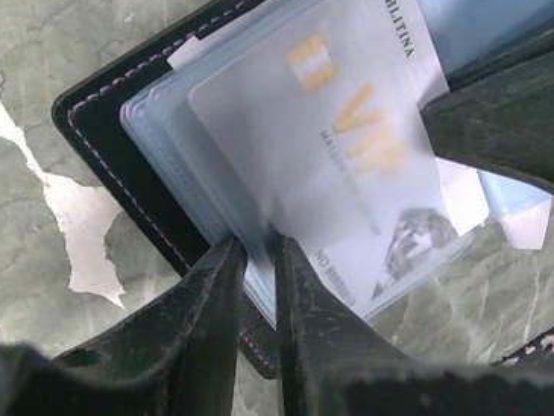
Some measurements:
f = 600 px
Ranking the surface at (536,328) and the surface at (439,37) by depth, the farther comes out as the surface at (536,328).
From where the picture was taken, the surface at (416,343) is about 204 mm away.
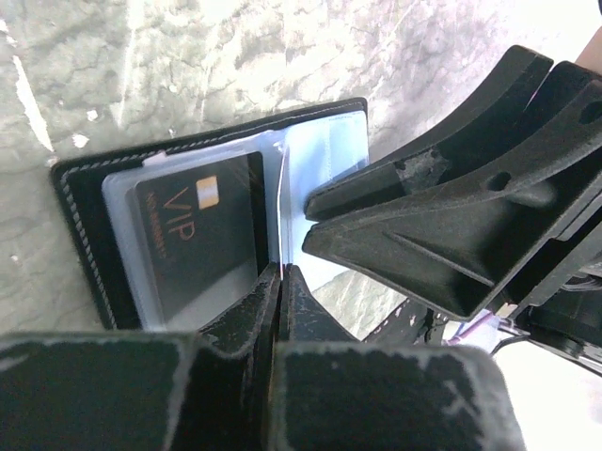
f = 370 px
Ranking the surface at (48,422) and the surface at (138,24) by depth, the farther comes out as the surface at (138,24).
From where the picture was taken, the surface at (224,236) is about 157 mm away.
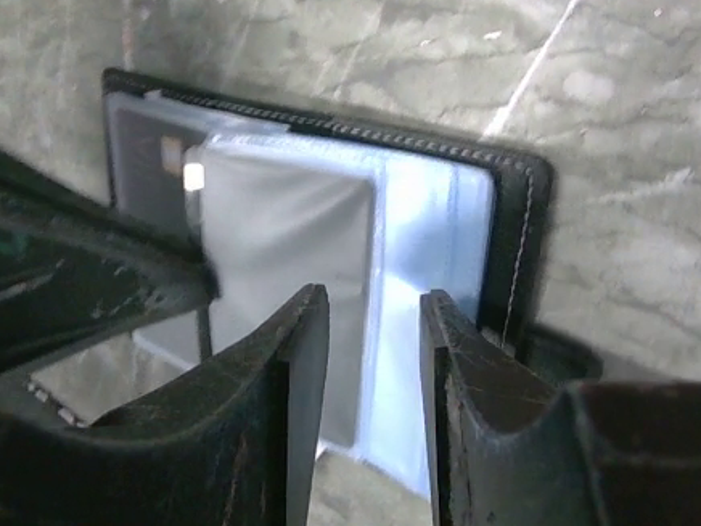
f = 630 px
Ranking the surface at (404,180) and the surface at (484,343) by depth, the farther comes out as the surface at (404,180).
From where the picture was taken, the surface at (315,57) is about 166 mm away.
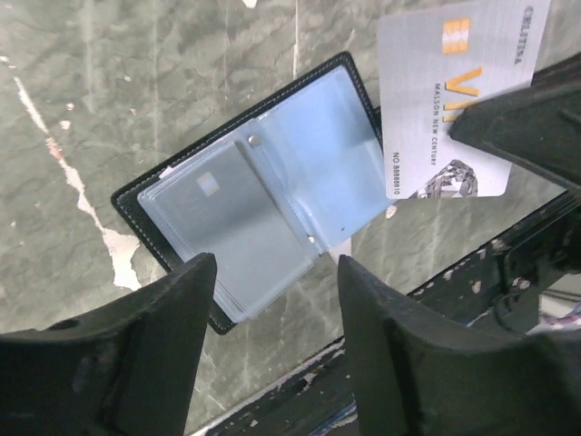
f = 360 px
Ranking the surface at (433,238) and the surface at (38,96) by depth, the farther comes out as the surface at (433,238).
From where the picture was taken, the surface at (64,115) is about 163 mm away.
